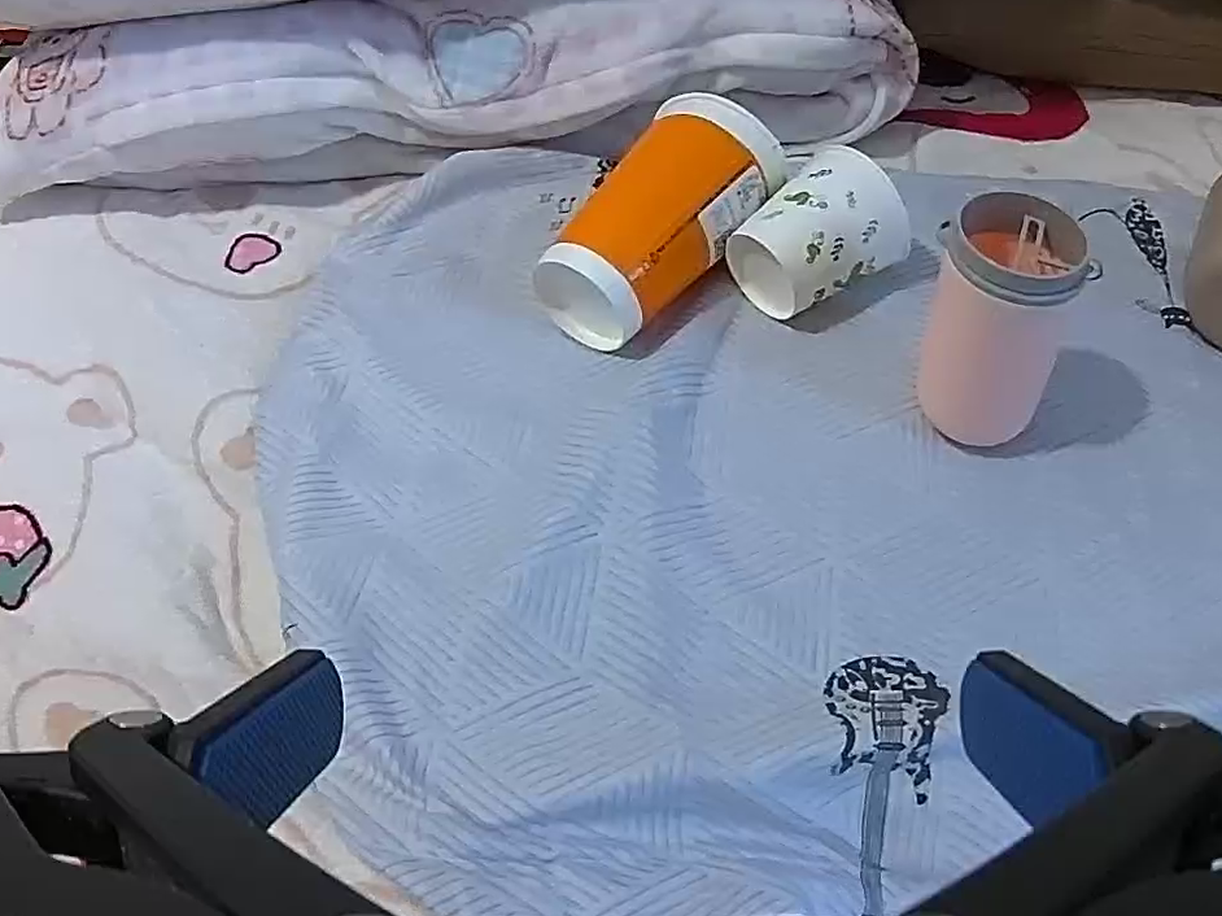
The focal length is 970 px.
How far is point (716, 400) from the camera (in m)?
0.471
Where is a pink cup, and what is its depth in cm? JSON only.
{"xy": [991, 340], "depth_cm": 38.9}
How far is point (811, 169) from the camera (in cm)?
49.4
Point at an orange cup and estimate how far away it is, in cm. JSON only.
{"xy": [658, 218], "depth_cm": 47.0}
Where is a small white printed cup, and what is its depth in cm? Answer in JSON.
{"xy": [823, 229], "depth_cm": 47.3}
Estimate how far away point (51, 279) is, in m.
0.553
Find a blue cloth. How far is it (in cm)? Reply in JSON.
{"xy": [631, 542], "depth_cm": 41.6}
